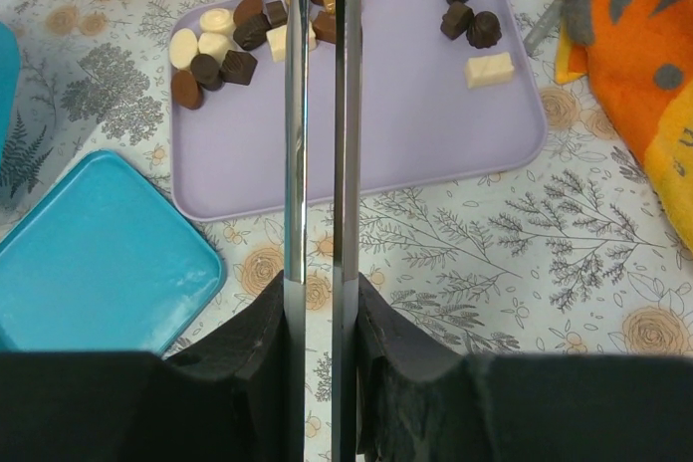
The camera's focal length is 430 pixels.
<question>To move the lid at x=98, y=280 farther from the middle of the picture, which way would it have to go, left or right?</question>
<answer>left</answer>
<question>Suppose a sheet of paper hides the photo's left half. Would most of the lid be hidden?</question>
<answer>yes</answer>
